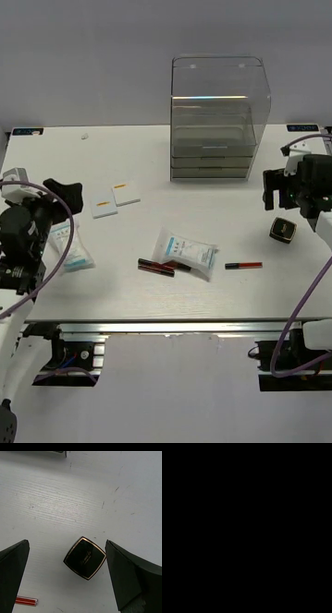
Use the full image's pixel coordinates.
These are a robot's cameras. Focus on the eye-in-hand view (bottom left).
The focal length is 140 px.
Distance from the fingertips to the black square compact at (84, 557): 131mm.
